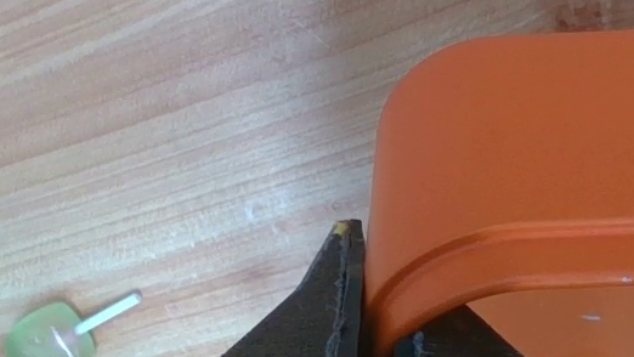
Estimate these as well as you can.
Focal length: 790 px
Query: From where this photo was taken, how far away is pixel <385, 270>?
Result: 4.0 in
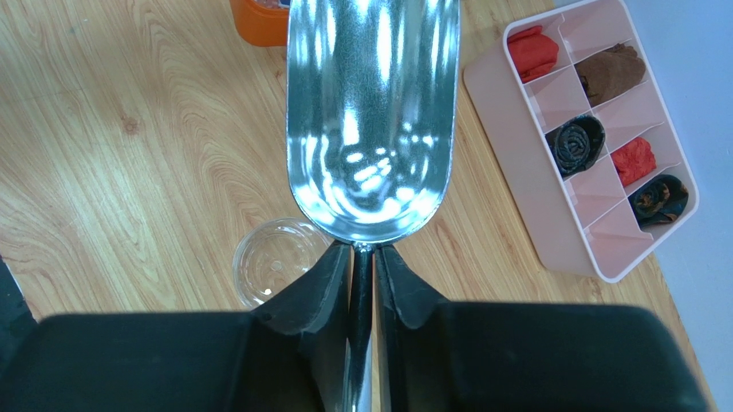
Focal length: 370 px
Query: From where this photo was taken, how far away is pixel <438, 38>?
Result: 4.8 in
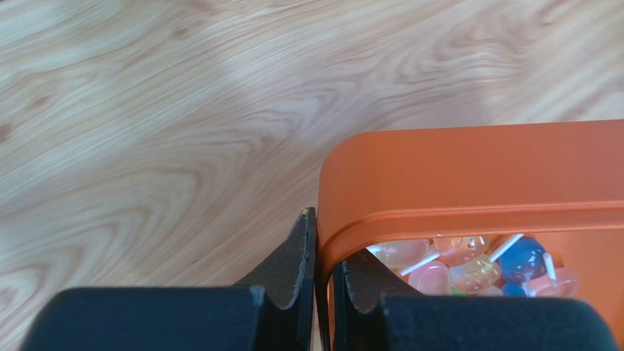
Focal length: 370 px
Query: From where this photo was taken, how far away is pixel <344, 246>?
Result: 3.8 in
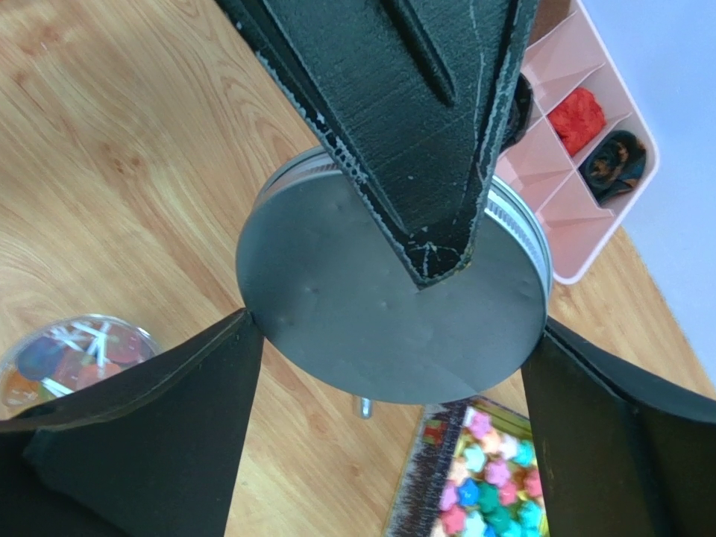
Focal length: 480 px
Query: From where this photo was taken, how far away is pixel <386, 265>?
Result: 4.5 in
